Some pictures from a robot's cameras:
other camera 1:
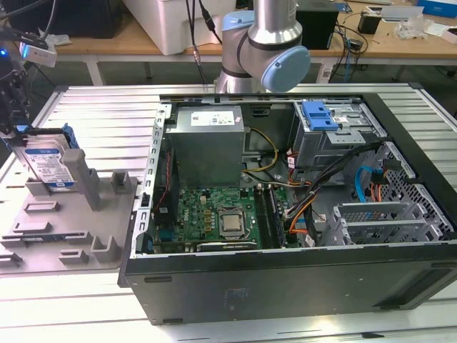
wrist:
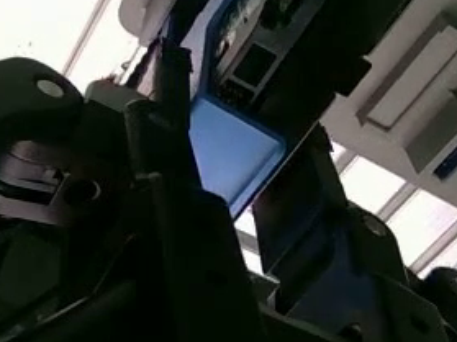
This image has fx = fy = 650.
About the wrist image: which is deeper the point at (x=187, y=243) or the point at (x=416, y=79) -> the point at (x=416, y=79)
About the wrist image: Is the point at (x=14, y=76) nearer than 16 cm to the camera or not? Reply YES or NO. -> YES
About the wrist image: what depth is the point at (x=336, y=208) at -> 13 cm
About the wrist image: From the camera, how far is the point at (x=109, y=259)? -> 10 cm
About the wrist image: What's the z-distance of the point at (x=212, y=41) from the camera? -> 15 cm
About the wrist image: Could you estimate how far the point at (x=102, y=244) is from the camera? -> 10 cm
